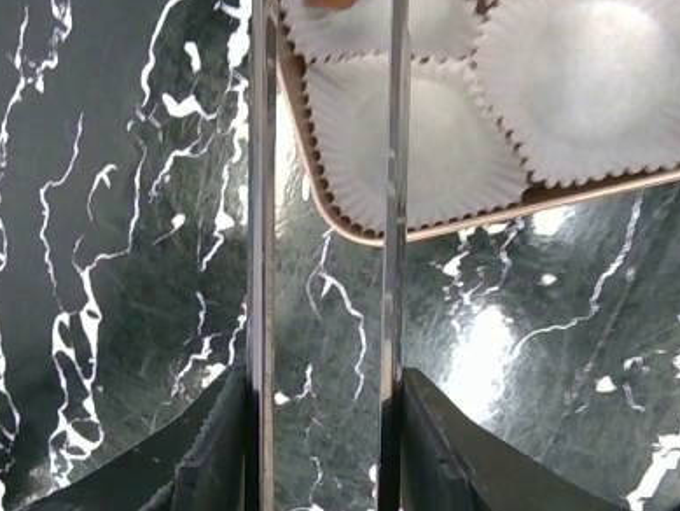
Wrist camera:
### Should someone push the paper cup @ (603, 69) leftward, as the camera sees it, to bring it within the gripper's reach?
Yes

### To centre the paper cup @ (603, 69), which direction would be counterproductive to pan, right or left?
Left

